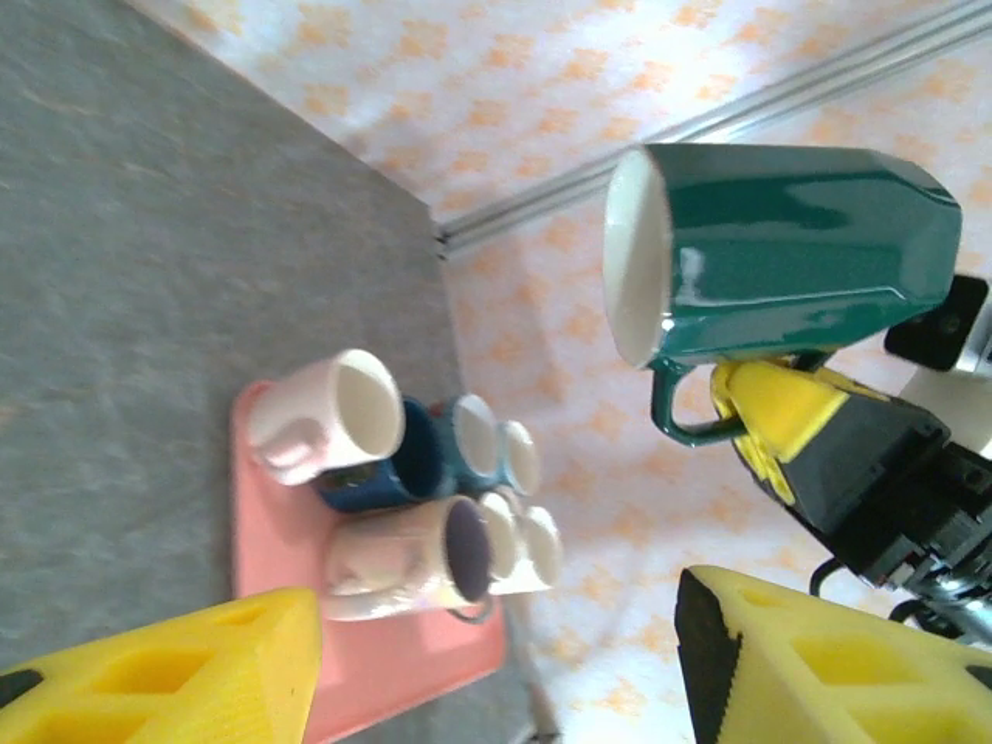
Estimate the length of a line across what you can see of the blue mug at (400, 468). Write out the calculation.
Physical size ≈ 9.9 cm
Edge pixels: (353, 512), (438, 435)
Size in the image = sqrt((438 - 353)^2 + (512 - 435)^2) = 115 px
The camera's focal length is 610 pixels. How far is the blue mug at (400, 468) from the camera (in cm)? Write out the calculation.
Depth = focal length * physical size / size in the image = 610 * 9.9 / 115 = 52.5 cm
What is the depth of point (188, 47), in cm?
52.7
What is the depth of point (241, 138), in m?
0.56
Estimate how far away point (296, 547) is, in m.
0.48
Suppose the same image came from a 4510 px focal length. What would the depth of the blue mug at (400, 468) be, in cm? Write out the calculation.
Depth = focal length * physical size / size in the image = 4510 * 9.9 / 115 = 388.3 cm
